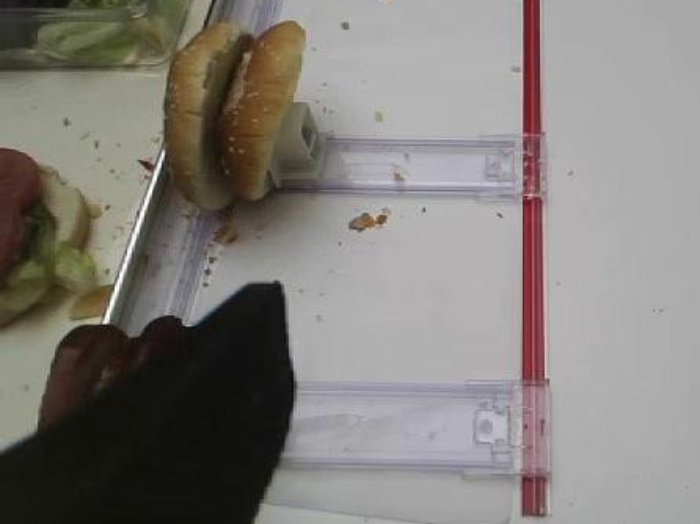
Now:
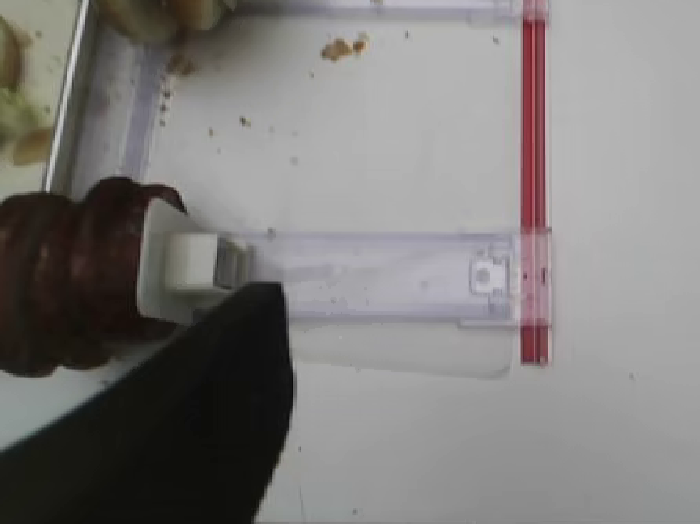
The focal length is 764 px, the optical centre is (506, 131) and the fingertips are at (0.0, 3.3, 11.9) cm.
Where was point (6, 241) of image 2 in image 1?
[76, 358]
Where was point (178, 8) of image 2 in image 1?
[237, 177]
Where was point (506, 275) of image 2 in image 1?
[508, 425]
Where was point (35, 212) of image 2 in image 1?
[101, 338]
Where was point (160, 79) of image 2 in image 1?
[208, 246]
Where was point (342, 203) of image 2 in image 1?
[360, 356]
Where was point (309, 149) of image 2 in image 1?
[334, 309]
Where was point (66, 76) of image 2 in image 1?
[133, 230]
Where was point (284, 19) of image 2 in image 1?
[320, 196]
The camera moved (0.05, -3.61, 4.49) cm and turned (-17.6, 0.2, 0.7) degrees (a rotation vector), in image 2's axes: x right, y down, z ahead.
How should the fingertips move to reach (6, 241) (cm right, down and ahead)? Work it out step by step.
Same point in image 1: (76, 358)
Lens distortion: small
Without the rotation = (76, 358) rotated by (17.6, -0.2, -0.7) degrees = (92, 122)
Parallax in y = 122 - 241 = -119 px
Pixels from centre = 122 - 131 = -9 px
Depth = (focal length * move down - pixels from centre * move ahead) / parallax = (764 * (-3.61) - (-9) * 4.49) / (-119) = (-2758.04 - (-40.41)) / (-119) = -2717.63 / (-119) = 22.8 cm
Right of the camera: about -14.7 cm
Down from the camera: about 3.3 cm
Offset = (right, down, depth) - fingertips = (-14.7, 3.3, 22.8) - (0.0, 3.3, 11.9) = (-14.7, 0.0, 10.9) cm
If I closed now, would that point be between the fingertips? no
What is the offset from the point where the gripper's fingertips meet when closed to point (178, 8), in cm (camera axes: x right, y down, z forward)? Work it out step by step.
Same point in image 1: (237, 177)
Lens distortion: small
Without the rotation = (237, 177) rotated by (17.6, -0.2, -0.7) degrees = (225, -58)
Parallax in y = -58 - 8 = -66 px
Pixels from centre = -58 - 131 = -189 px
Depth = (focal length * move down - pixels from centre * move ahead) / parallax = (764 * (-3.61) - (-189) * 4.49) / (-66) = (-2758.04 - (-848.61)) / (-66) = -1909.43 / (-66) = 28.9 cm
Right of the camera = (x - centre x) * depth / focal length = (178 - 506) * 28.9 / 764 = -12.4 cm
Down from the camera = (y - centre y) * depth / focal length = (8 - 131) * 28.9 / 764 = -4.7 cm
Offset = (right, down, depth) - fingertips = (-12.4, -4.7, 28.9) - (0.0, 3.3, 11.9) = (-12.4, -8.0, 17.0) cm
If I closed now, would that point be between the fingertips? no
